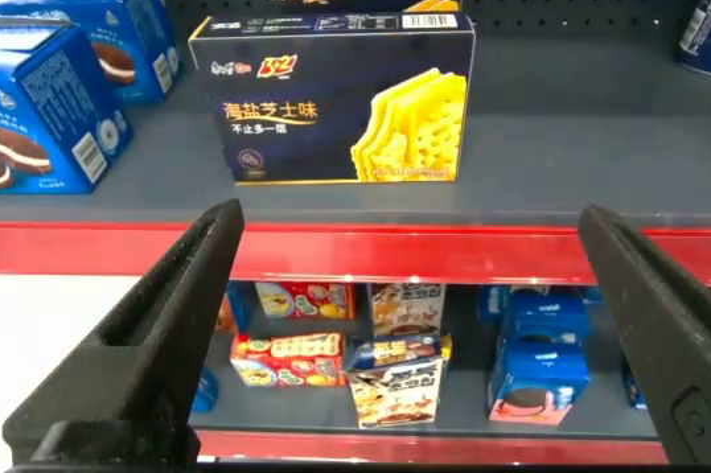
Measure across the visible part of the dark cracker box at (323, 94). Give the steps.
Actual size ≈ 15.6 cm
Opposite edges: (209, 100), (468, 88)
Size in pixels = √((468 - 209)² + (100 - 88)²) = 259 px
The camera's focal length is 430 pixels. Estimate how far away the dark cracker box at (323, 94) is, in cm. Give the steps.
Depth = focal length × actual size / size in pixels = 430 × 15.6 / 259 = 25.9 cm
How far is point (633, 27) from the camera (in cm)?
45.3
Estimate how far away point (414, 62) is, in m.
0.244
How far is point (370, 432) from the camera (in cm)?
57.1
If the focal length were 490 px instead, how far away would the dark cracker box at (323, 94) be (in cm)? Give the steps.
Depth = focal length × actual size / size in pixels = 490 × 15.6 / 259 = 29.5 cm
